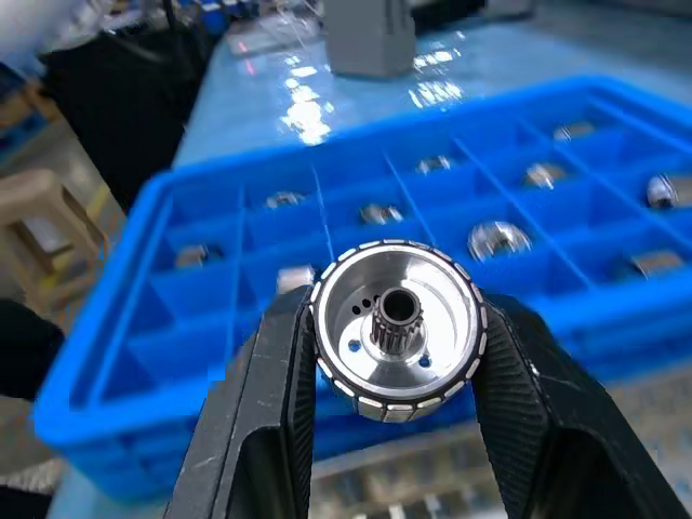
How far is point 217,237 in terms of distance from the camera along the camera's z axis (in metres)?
0.256

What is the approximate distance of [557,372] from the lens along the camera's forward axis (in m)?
0.066

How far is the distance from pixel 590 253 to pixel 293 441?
19.0 cm

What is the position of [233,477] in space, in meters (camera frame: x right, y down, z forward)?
(-0.014, 0.028, 0.055)

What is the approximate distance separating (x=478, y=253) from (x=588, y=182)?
0.274ft

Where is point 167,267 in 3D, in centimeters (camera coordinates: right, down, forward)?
(-10.1, 0.4, 24.8)

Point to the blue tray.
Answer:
(152,325)

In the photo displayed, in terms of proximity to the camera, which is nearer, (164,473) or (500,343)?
(500,343)

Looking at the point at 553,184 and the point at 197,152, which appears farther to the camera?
the point at 197,152

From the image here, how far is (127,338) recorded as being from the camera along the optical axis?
0.192 metres

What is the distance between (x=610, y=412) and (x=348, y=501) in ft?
0.384

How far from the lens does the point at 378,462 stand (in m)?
0.158

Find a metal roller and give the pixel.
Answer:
(397,328)

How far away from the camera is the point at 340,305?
9.0 cm

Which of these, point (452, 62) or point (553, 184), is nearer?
point (553, 184)

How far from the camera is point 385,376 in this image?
0.083 metres

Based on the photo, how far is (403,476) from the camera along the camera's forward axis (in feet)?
0.506

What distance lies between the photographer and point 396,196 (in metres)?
0.264

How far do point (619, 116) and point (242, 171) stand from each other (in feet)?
0.825
